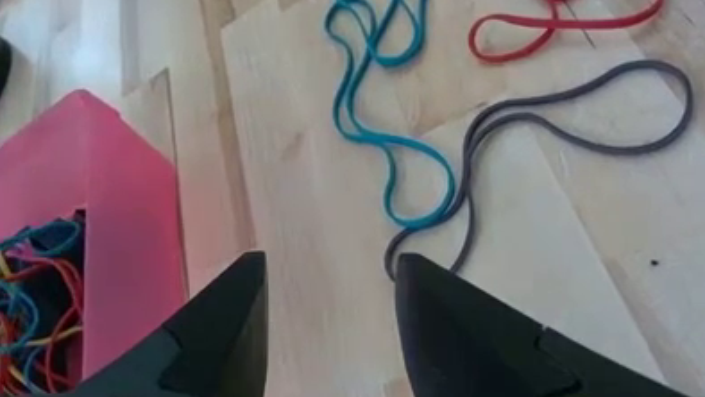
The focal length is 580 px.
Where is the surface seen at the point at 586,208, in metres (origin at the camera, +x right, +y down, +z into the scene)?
(0.079, 0.003, 0.211)

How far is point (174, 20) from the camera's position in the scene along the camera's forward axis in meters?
0.383

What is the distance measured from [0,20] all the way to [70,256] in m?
0.381

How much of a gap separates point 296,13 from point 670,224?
0.704 feet

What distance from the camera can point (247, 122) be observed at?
30.9 cm

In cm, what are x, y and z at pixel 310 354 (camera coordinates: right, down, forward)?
(-1.8, 6.4, 23.9)

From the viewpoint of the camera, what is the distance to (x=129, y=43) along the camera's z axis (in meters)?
0.400

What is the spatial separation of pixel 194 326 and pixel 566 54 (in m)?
0.206

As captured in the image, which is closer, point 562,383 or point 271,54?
point 562,383

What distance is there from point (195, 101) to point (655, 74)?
9.24 inches

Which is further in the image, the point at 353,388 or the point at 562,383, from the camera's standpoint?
the point at 353,388

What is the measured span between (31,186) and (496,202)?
10.60 inches

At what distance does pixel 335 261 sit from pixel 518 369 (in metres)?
0.185

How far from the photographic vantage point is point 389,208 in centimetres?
24.6

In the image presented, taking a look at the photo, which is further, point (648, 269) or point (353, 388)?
point (353, 388)

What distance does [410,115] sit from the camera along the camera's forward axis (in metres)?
0.260

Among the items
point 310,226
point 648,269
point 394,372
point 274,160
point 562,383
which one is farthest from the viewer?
point 274,160

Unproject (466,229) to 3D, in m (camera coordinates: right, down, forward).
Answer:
(0.042, 0.012, 0.228)

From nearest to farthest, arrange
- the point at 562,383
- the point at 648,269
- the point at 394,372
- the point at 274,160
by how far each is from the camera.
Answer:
the point at 562,383
the point at 648,269
the point at 394,372
the point at 274,160

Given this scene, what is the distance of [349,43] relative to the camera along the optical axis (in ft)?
0.965

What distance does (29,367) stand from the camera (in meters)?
0.273

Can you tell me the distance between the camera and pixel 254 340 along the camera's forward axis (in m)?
0.083

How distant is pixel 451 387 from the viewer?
83mm
